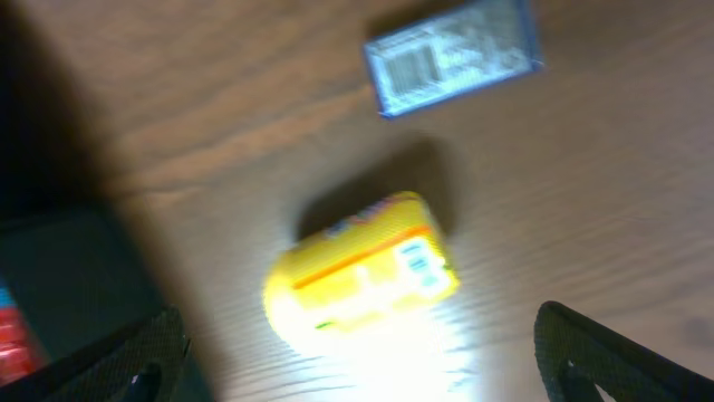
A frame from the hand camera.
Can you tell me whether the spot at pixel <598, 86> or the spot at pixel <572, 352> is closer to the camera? the spot at pixel <572, 352>
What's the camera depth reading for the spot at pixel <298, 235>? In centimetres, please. 22.7 cm
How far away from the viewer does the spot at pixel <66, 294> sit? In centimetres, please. 19.8 cm
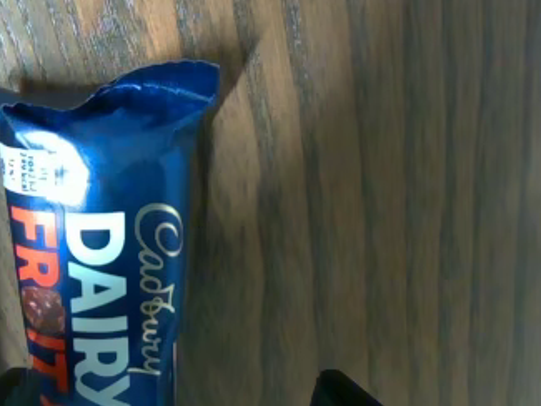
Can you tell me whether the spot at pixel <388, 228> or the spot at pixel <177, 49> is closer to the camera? the spot at pixel <177, 49>
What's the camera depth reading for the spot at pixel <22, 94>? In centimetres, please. 9.0 cm
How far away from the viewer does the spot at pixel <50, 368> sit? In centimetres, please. 9.0 cm
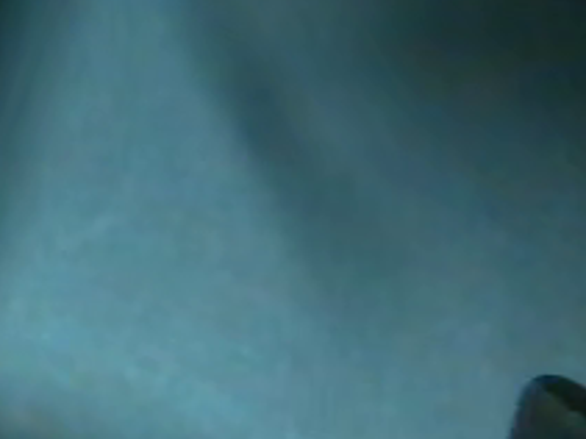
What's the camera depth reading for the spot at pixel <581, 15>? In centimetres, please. 20.4 cm
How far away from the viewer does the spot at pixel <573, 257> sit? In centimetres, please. 20.5 cm
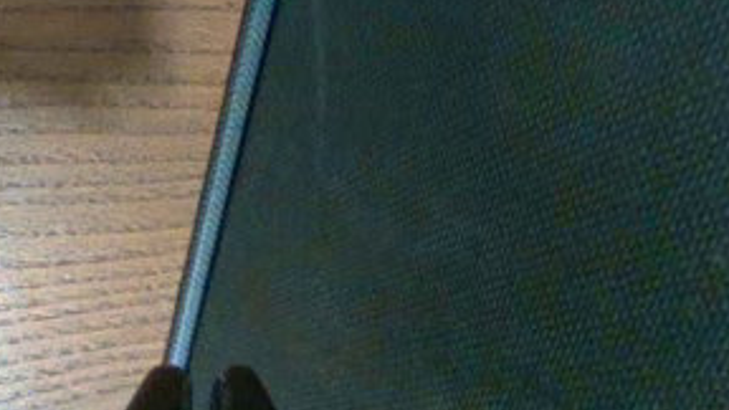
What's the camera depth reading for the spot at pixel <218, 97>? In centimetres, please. 12.4 cm
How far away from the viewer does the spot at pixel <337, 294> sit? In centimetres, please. 11.2 cm
